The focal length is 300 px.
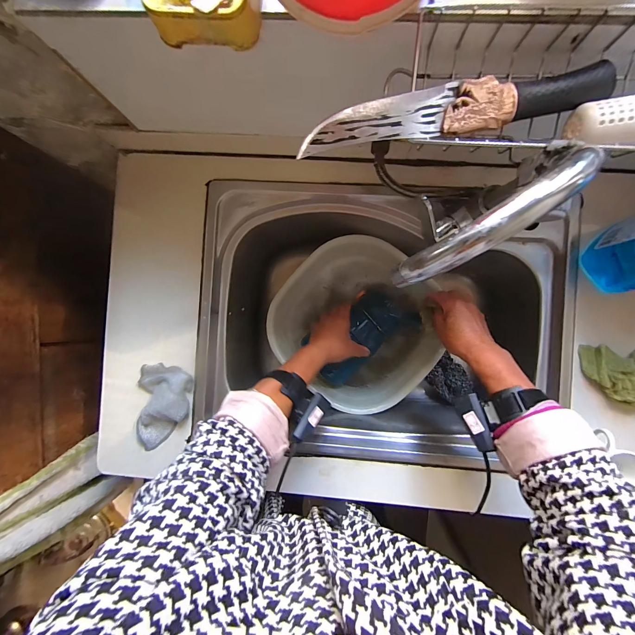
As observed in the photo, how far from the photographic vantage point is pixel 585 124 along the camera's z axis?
24.7cm

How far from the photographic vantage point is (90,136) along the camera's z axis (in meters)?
0.473

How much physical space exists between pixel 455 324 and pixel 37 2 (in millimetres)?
542

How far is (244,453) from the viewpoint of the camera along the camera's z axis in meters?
0.305

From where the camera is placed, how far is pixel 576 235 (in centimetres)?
45.1

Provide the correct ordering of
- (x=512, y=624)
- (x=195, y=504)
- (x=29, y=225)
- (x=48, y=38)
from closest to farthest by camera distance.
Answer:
(x=512, y=624), (x=195, y=504), (x=48, y=38), (x=29, y=225)

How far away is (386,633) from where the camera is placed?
0.164 m

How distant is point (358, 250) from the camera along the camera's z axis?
1.859 feet

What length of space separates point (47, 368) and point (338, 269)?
0.593 metres

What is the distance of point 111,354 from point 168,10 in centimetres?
45.8

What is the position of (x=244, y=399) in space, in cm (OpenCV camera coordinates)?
(-8.4, 9.4, 34.1)

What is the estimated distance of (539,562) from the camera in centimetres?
25.1

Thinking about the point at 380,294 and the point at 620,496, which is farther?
the point at 380,294

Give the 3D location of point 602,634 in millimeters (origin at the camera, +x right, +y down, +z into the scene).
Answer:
(176, 195, 183)

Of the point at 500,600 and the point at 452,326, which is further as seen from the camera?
the point at 452,326

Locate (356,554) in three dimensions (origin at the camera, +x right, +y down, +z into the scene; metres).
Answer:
(0.035, 0.209, 0.262)

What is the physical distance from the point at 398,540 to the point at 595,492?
0.578ft

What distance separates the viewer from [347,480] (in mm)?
491

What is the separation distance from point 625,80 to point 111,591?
1.832 ft

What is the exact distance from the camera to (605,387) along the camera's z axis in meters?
0.429

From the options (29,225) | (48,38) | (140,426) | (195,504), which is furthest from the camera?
(29,225)

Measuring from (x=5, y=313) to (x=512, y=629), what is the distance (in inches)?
29.11

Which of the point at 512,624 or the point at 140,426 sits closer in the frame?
the point at 512,624
